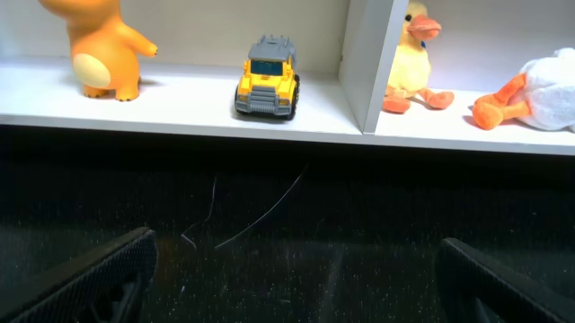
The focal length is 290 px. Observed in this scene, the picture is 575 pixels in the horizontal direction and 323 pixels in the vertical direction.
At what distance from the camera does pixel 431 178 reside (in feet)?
1.280

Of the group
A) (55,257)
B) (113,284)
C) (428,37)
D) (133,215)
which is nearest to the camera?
(113,284)

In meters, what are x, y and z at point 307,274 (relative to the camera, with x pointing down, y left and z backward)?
(0.101, -0.023, -0.260)

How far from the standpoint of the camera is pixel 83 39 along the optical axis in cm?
28.9

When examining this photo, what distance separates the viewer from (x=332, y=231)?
1.002 ft

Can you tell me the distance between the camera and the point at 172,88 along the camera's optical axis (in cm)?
37.2

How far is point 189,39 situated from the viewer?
44.3cm

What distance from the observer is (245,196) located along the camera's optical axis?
0.340 meters

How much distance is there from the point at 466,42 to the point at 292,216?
34.0cm

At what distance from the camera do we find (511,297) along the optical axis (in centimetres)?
6.5

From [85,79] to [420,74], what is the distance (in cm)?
37.6

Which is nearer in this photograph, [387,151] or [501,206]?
[501,206]

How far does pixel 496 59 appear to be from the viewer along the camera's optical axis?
1.374ft

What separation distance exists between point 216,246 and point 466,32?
0.418 m

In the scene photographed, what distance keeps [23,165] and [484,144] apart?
544 millimetres

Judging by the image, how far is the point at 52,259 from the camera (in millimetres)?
257

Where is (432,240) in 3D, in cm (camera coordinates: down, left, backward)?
(8.2, -15.7, -30.2)

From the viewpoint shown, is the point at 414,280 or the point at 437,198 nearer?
the point at 414,280

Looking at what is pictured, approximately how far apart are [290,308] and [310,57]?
363mm

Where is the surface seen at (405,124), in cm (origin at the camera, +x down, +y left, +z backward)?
(-4.3, -13.8, -32.5)

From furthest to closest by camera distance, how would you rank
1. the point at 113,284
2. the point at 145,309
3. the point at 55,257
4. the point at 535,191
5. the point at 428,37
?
the point at 535,191 > the point at 428,37 > the point at 55,257 > the point at 145,309 > the point at 113,284

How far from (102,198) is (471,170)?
1.573 ft

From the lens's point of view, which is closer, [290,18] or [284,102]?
[284,102]
